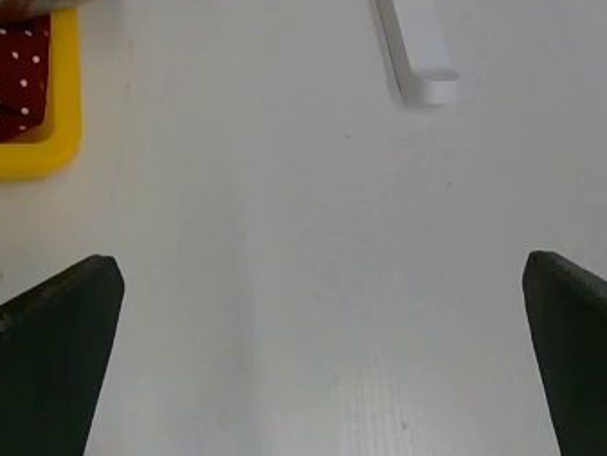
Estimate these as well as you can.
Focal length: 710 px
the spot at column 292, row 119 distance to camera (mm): 395
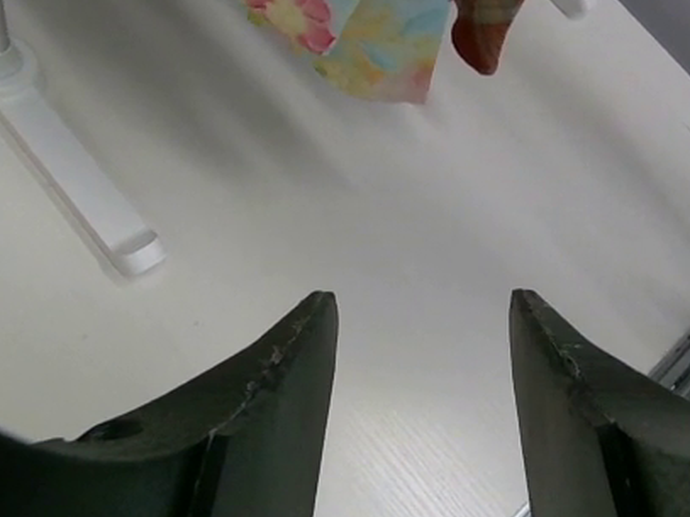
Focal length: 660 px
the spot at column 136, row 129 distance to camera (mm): 511
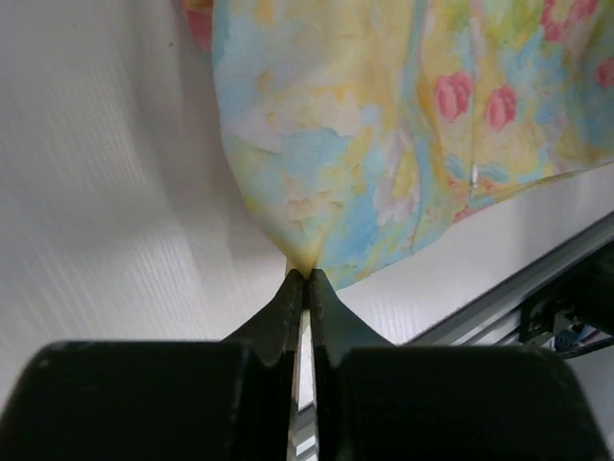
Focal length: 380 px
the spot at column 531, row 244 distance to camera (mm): 343
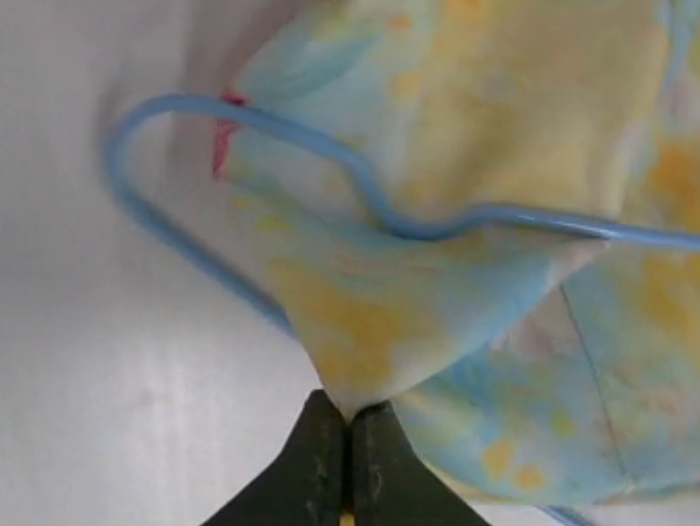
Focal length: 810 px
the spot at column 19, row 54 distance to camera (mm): 170
